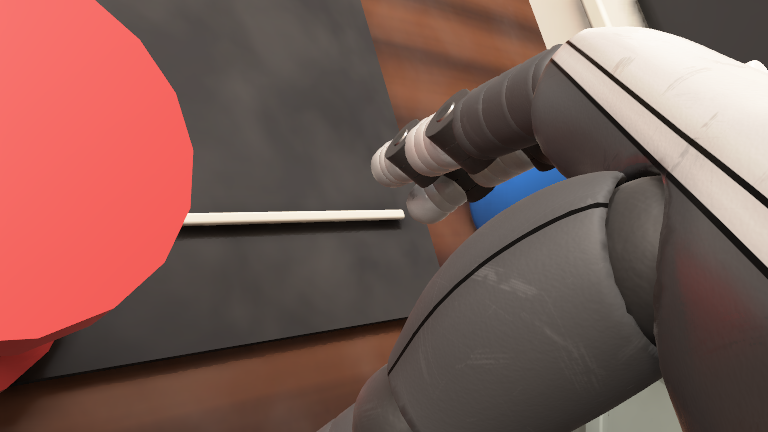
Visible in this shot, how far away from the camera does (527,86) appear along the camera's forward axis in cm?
14.1

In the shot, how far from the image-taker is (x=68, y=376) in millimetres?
225

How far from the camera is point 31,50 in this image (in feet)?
0.494

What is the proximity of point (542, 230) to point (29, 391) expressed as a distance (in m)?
0.193

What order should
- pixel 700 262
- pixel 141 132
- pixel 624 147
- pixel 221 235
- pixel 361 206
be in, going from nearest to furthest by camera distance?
pixel 700 262 → pixel 624 147 → pixel 141 132 → pixel 221 235 → pixel 361 206

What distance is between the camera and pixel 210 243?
10.68 inches

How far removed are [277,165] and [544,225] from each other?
233mm

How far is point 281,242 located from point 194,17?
110 mm

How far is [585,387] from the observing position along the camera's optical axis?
0.086 m

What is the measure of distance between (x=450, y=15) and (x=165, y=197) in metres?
0.344

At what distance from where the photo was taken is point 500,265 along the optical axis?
0.088 meters

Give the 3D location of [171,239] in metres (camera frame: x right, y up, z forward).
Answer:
(-0.048, -0.005, 0.155)

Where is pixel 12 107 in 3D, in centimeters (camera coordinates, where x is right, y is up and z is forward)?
(-7.7, 2.3, 14.3)

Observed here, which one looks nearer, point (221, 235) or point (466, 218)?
point (221, 235)

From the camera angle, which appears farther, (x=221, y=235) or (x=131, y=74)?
(x=221, y=235)

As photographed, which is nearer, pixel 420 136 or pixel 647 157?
pixel 647 157

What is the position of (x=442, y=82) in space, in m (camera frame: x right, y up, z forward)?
(0.036, 0.083, 0.427)

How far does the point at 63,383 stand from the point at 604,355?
196 millimetres

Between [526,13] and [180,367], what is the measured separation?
40.1 centimetres

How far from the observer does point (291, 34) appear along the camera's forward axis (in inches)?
13.62

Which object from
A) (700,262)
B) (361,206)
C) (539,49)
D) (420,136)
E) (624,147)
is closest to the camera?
(700,262)

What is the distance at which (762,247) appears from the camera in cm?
6.4

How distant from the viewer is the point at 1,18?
0.488ft
